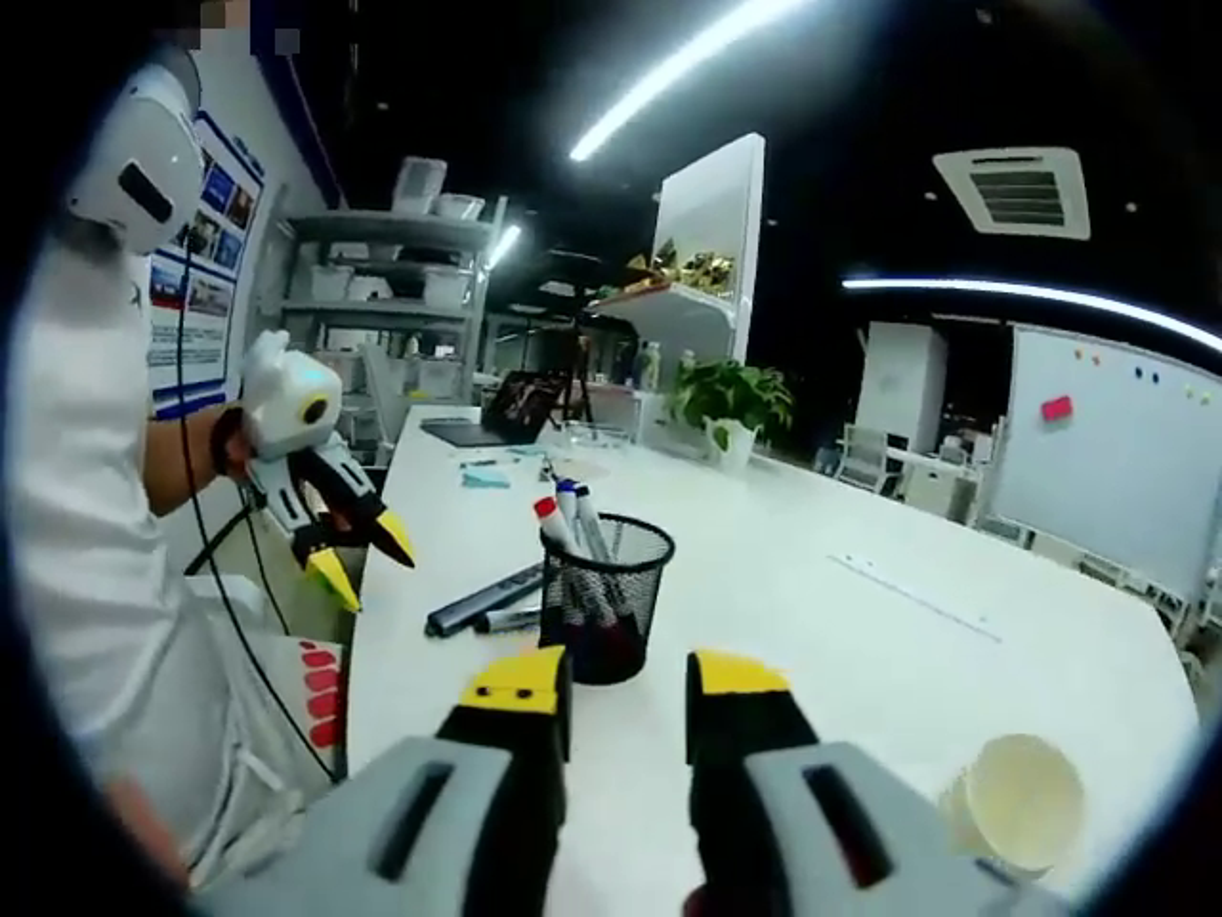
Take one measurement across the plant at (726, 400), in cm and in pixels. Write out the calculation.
Physical size ≈ 32.1 cm
Edge pixels: (681, 417), (784, 381)
Size in pixels = sqrt((784 - 681)^2 + (417 - 381)^2) = 109 px
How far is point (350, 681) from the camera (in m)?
0.18
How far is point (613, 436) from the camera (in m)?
1.36
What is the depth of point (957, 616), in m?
0.34
